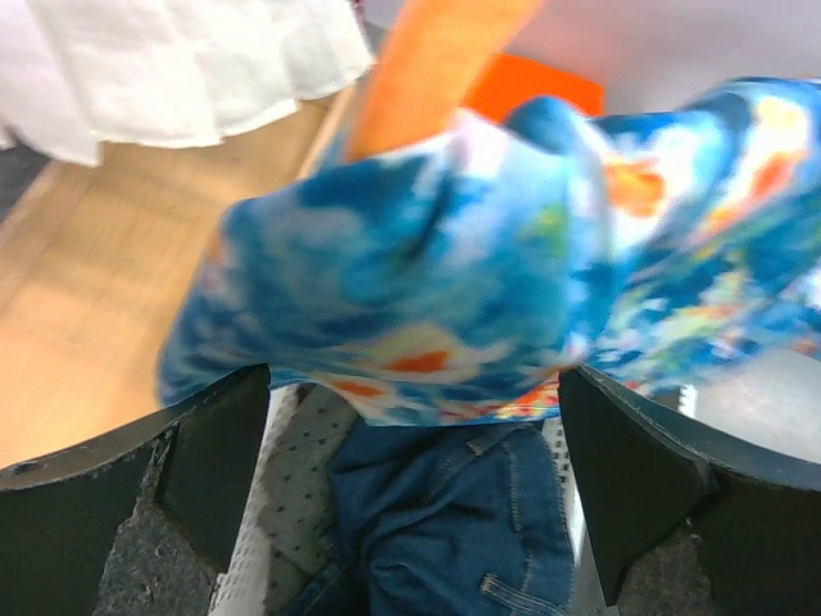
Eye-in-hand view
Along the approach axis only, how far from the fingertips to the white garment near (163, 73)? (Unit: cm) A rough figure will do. 21
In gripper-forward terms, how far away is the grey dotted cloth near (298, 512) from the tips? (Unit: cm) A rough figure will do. 4
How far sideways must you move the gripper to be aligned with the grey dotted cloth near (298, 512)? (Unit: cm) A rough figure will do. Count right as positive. -9
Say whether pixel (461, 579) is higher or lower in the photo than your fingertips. lower
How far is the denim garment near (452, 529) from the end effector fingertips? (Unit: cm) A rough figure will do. 24
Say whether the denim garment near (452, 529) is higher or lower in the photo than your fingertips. lower
